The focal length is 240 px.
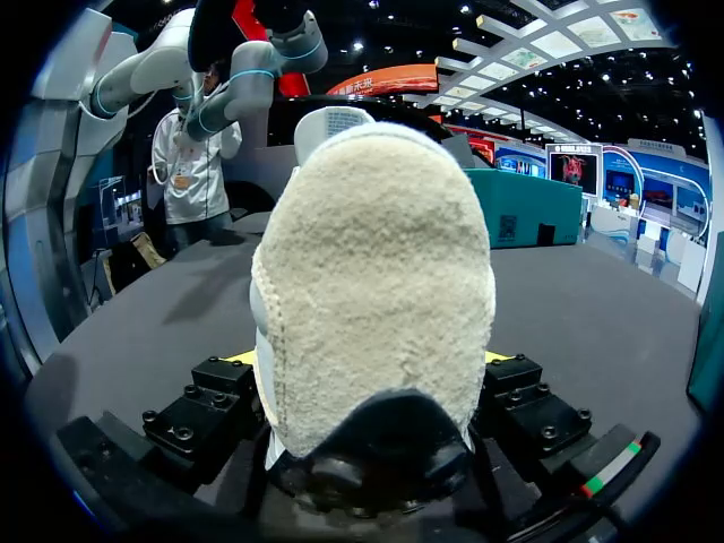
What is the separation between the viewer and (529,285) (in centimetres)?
24.5

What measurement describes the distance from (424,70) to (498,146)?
2953 millimetres

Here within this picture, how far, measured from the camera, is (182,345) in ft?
0.486

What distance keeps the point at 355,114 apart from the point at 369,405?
16.4 cm

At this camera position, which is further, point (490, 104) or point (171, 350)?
point (490, 104)

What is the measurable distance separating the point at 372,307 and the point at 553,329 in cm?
20.3

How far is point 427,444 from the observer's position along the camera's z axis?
43 mm

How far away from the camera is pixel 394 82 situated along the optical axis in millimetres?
4465

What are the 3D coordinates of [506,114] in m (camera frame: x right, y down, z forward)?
(4.226, -4.427, 5.406)

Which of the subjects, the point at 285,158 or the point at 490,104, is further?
the point at 490,104

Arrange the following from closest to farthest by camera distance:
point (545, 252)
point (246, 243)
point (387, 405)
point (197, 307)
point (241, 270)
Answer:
point (387, 405), point (197, 307), point (241, 270), point (545, 252), point (246, 243)

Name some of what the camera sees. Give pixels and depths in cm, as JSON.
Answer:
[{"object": "shoe", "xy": [373, 283], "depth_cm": 5.2}]

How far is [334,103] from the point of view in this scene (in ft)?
7.046

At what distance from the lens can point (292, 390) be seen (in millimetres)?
50

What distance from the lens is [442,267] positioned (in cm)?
5.4

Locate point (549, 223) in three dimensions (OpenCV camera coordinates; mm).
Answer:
(372, -76, 384)

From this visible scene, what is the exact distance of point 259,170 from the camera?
2269mm

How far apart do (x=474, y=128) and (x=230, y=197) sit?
21.741ft
